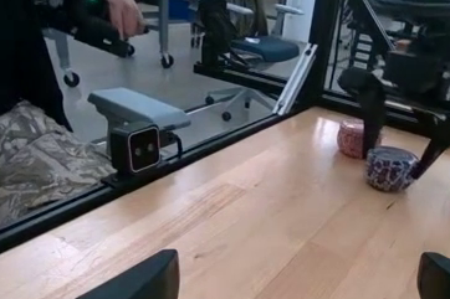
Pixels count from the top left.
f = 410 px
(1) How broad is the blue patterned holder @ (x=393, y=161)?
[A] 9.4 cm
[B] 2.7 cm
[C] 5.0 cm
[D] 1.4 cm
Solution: C
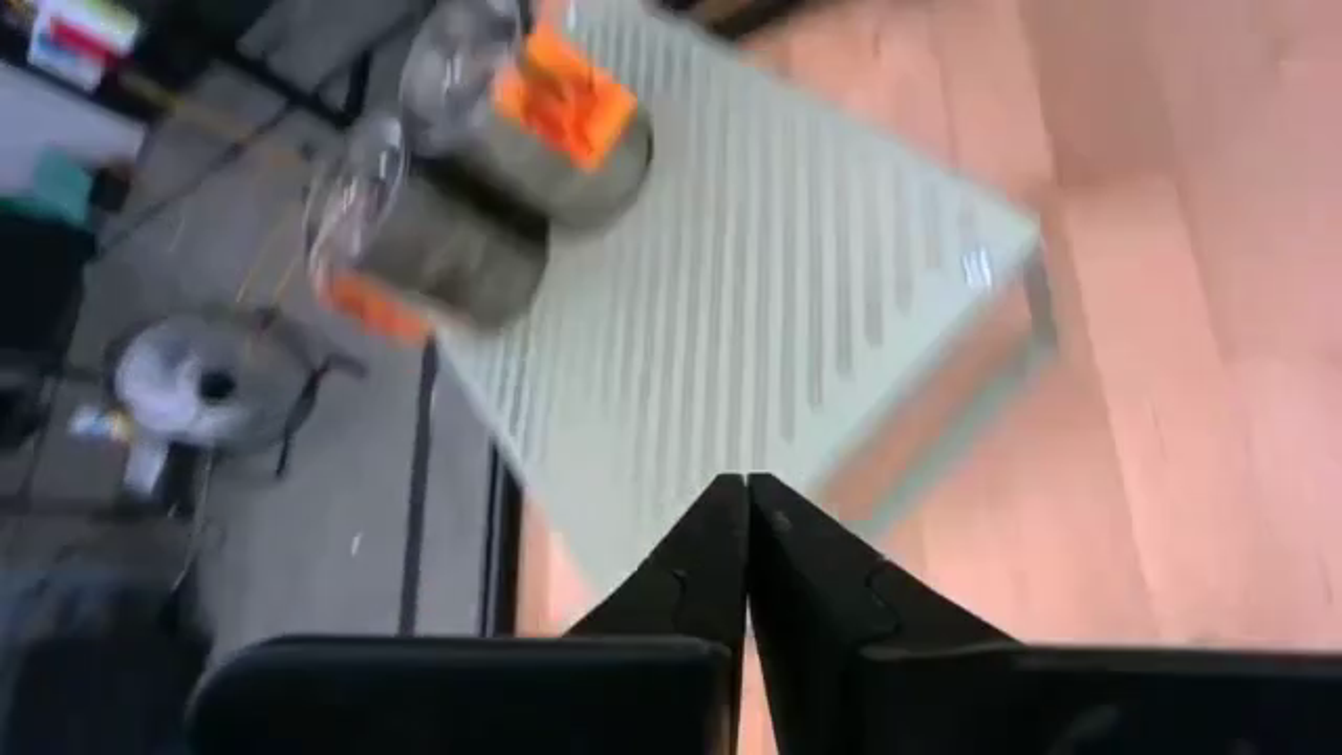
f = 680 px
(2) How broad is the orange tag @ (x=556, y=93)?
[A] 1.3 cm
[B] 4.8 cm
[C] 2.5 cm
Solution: B
